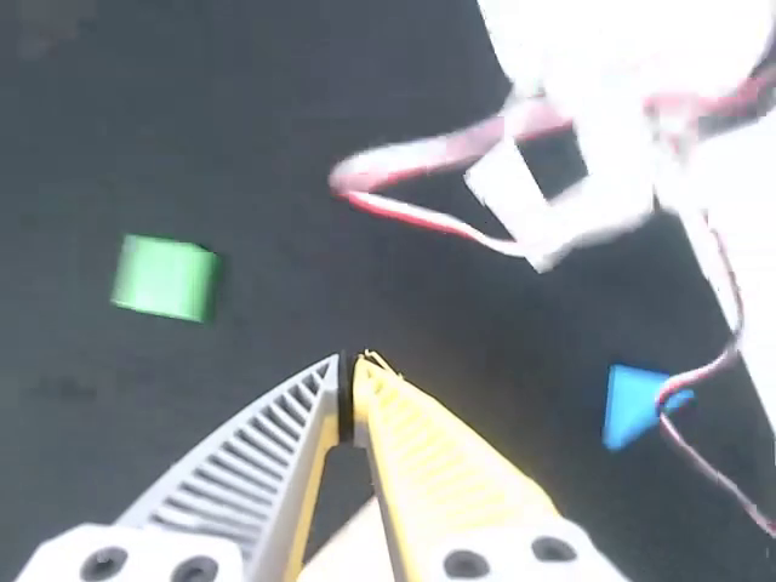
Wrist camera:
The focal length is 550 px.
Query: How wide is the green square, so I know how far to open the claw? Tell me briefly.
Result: The width of the green square is 2.0 in.
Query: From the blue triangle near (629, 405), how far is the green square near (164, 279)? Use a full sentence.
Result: The straight-line distance between the blue triangle and the green square is 8.8 in.
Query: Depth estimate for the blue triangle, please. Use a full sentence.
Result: From the lens, the blue triangle is about 9.7 in away.
